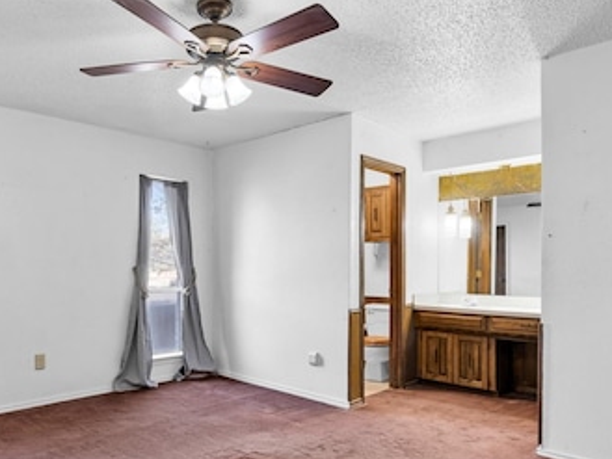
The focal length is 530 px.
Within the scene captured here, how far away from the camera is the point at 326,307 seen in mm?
4509

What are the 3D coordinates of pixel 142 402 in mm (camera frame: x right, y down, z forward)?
(-1372, 1446, 4244)

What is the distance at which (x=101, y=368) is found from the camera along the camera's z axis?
178 inches

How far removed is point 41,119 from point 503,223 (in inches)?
173

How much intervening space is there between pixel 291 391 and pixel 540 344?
2.19 m

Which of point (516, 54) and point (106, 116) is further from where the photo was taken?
point (106, 116)

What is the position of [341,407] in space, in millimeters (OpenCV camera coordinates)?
(272, 1449, 4251)

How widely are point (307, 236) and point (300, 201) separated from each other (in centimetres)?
33

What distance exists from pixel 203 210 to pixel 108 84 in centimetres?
208

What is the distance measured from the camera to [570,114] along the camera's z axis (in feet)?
10.8

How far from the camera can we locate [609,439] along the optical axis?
9.96ft

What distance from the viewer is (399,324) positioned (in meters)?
5.06

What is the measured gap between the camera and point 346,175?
446 centimetres

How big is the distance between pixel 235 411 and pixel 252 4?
9.56 ft

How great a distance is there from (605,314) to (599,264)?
28cm

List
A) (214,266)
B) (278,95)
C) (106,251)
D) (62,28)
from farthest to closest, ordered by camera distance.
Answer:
1. (214,266)
2. (106,251)
3. (278,95)
4. (62,28)

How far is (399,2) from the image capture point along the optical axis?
2.64 metres

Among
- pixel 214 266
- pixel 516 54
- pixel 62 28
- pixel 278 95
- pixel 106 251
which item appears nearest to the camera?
pixel 62 28

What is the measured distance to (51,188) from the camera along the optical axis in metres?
4.29

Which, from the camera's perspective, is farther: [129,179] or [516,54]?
[129,179]

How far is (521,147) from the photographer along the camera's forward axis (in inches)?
188

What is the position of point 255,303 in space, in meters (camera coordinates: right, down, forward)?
(-0.50, 0.73, 5.09)
